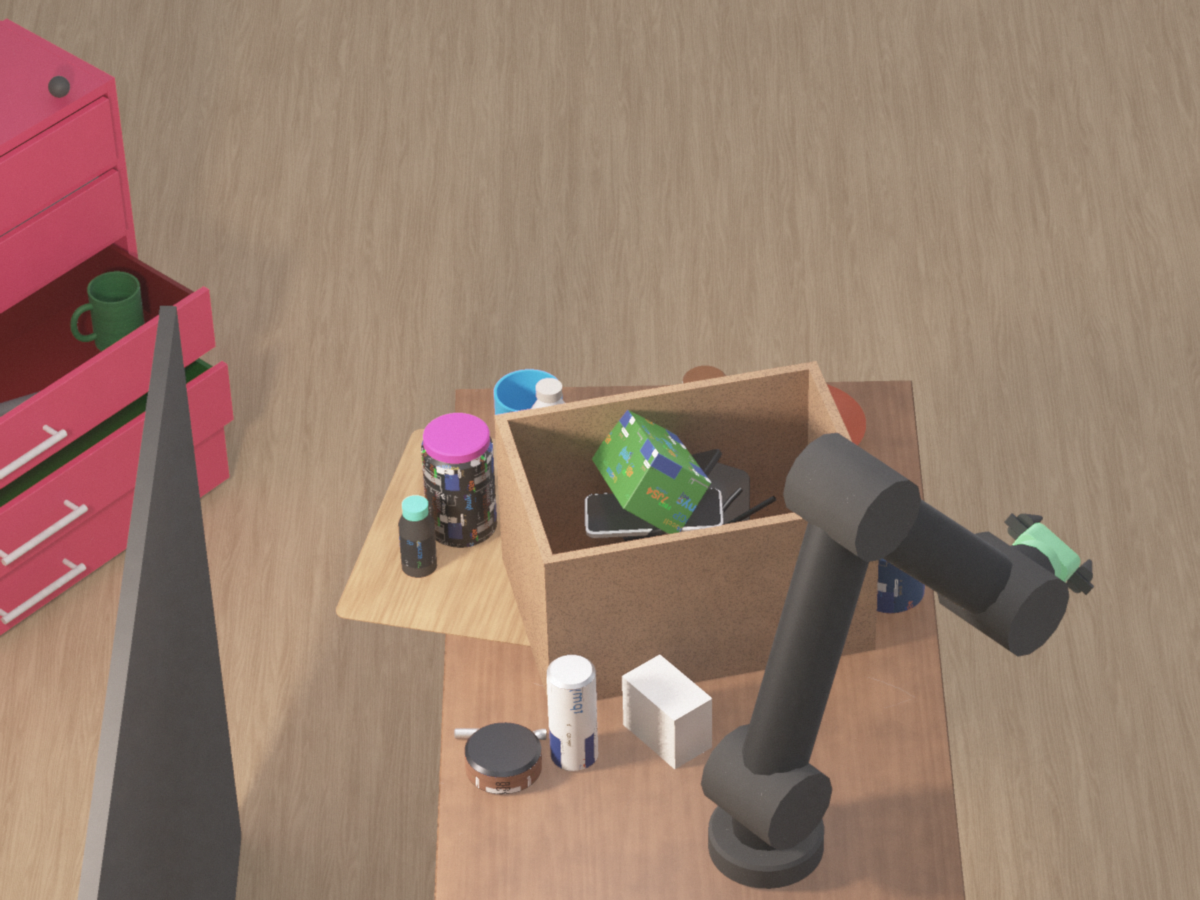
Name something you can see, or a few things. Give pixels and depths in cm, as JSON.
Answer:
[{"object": "can", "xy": [572, 713], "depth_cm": 409.2}]

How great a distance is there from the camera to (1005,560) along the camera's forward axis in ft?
12.970

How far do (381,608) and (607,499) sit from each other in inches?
11.98

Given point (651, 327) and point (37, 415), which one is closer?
point (37, 415)

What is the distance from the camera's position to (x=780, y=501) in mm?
4452

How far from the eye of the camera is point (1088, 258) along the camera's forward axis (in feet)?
20.153

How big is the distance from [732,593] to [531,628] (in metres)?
0.248

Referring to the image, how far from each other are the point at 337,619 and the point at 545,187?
3.596 ft

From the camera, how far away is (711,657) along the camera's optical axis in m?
4.237

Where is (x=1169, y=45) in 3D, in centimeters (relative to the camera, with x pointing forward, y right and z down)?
(660.0, 100.0, -71.0)

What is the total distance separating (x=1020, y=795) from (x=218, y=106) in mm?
2101

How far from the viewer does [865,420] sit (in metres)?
4.575

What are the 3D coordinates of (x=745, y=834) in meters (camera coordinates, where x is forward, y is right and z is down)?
(4.006, 0.155, 0.410)

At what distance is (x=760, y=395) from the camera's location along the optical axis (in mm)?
4339

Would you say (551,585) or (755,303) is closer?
(551,585)

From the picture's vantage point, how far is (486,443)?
436.1cm

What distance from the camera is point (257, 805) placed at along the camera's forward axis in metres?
5.242

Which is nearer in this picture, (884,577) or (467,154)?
(884,577)
